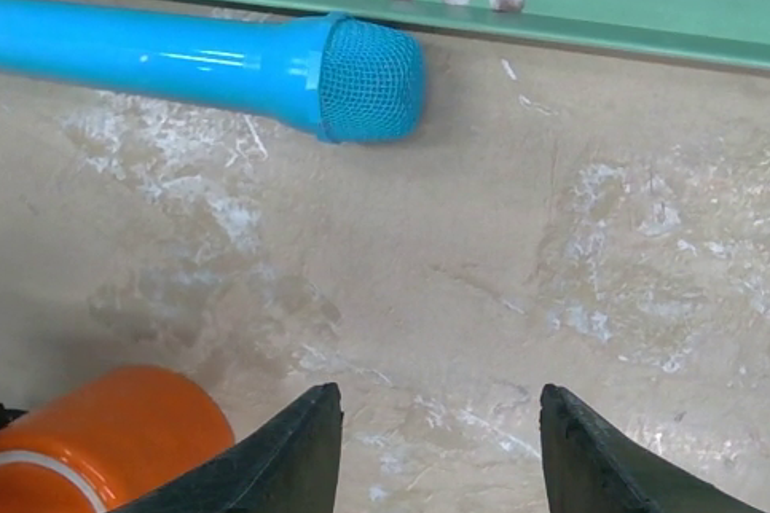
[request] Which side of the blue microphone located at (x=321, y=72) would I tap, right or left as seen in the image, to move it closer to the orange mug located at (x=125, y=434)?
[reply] right
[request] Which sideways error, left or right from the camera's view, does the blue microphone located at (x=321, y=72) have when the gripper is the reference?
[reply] left
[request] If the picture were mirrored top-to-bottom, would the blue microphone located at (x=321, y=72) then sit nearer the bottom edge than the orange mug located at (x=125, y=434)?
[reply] yes
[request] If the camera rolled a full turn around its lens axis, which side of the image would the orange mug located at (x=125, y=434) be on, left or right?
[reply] left
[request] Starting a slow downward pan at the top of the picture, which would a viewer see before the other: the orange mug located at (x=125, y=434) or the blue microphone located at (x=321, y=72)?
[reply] the blue microphone
